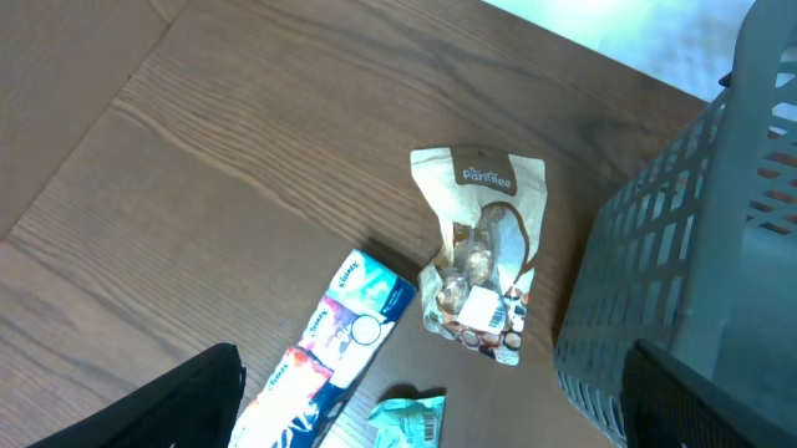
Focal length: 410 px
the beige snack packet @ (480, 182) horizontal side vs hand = right
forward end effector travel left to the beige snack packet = 31.8 cm
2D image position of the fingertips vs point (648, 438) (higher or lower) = higher
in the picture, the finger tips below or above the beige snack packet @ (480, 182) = below
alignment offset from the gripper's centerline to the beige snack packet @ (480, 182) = right: 8.0 cm and down: 7.1 cm
